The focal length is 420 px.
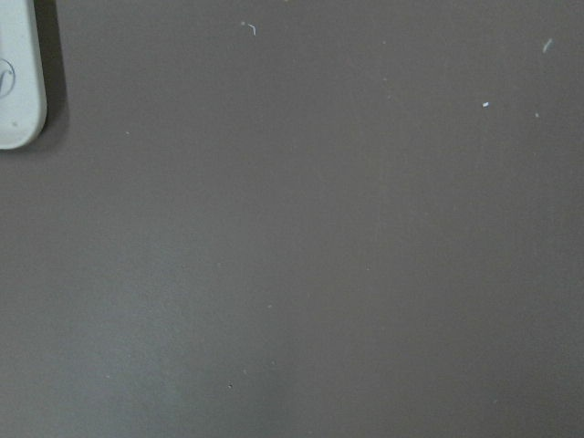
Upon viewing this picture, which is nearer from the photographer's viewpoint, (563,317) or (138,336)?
(563,317)

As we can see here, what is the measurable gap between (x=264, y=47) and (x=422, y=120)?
112mm

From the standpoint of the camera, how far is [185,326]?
13.38 inches

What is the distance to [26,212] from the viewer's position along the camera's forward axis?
0.347 metres

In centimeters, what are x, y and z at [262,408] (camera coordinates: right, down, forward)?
(-2.4, 15.1, 34.3)

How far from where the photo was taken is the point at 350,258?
297 millimetres

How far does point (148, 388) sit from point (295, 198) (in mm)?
213

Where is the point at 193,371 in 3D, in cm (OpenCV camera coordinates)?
(-8.1, 12.4, 34.9)

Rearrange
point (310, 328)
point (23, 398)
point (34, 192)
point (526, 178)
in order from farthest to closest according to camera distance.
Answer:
point (23, 398) > point (34, 192) > point (310, 328) > point (526, 178)

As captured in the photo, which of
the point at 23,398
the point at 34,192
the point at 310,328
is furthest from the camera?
the point at 23,398

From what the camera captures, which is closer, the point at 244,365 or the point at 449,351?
the point at 449,351

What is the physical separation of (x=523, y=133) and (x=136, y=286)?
29.7 cm

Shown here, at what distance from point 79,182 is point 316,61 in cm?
20.2

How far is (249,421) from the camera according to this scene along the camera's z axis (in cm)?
34.8

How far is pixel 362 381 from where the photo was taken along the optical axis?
31.8 centimetres

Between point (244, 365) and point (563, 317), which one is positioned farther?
point (244, 365)

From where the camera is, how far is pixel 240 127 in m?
0.292

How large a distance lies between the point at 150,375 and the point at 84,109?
221 mm

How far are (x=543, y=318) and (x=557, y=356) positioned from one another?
30 millimetres

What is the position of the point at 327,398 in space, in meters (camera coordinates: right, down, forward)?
(0.027, 0.136, 0.327)

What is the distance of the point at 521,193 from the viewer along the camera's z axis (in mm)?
263

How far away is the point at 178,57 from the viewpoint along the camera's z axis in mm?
289

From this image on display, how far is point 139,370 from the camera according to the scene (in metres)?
0.361
